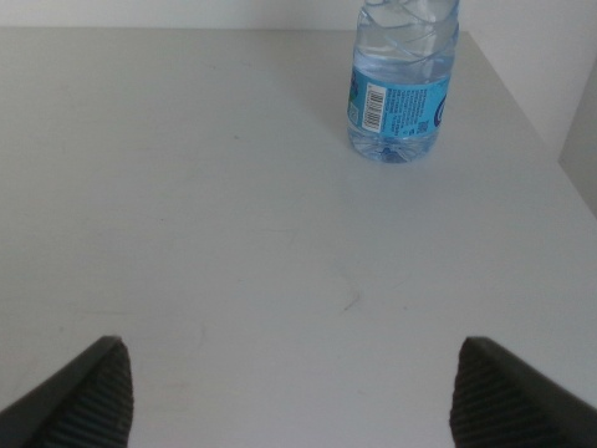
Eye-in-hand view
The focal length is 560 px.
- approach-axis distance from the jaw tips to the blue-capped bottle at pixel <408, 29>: 10 inches
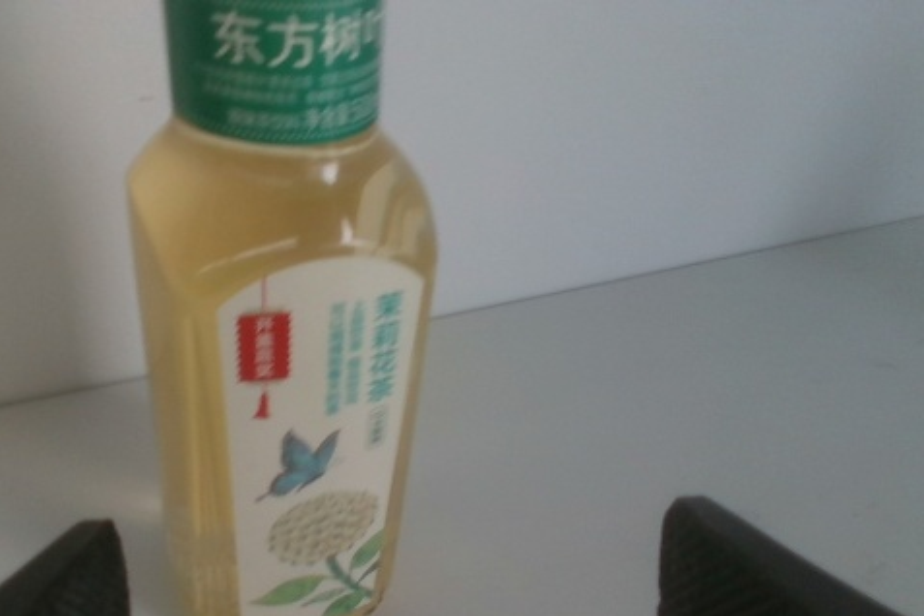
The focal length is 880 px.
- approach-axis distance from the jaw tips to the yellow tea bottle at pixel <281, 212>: 3 inches
